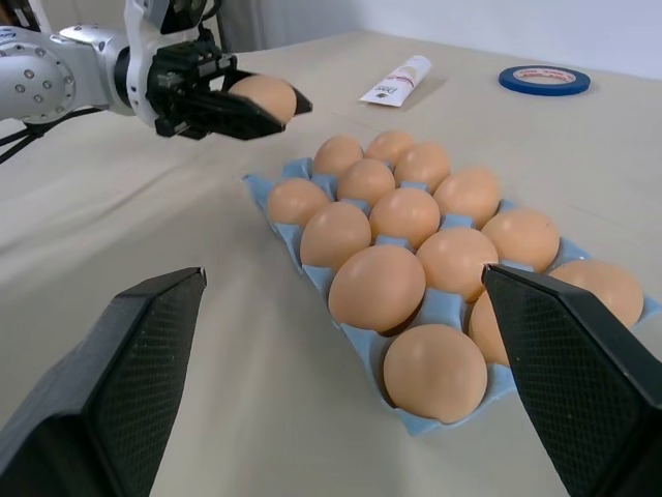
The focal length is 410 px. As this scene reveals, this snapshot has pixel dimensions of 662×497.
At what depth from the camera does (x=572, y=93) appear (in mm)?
537

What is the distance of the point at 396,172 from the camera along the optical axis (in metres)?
0.307

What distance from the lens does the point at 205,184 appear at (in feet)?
1.245

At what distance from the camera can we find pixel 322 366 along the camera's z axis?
213 mm

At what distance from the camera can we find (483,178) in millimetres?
266

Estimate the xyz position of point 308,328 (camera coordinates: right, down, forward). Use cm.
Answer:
(-0.9, 4.8, 23.4)

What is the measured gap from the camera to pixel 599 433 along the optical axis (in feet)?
0.204

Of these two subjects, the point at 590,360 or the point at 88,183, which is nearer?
the point at 590,360

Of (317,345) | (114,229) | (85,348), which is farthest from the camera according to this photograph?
(114,229)

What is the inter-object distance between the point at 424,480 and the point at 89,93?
0.342 meters

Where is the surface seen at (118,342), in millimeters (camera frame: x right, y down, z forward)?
(-32, 15, 64)

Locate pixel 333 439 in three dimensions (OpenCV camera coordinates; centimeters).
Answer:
(0.4, 8.6, 18.0)

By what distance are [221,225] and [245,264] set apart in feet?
0.182

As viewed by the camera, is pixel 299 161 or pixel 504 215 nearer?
pixel 504 215

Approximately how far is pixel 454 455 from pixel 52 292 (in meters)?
0.264

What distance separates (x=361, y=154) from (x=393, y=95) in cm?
23.6

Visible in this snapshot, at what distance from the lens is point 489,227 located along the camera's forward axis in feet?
0.776

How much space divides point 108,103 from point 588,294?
35.5 centimetres

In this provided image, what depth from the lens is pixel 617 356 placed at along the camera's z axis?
0.061m

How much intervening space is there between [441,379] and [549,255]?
0.106 m

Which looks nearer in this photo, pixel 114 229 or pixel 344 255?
pixel 344 255

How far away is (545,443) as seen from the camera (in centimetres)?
7.6

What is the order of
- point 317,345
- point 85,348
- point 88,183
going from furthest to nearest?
point 88,183 > point 317,345 > point 85,348
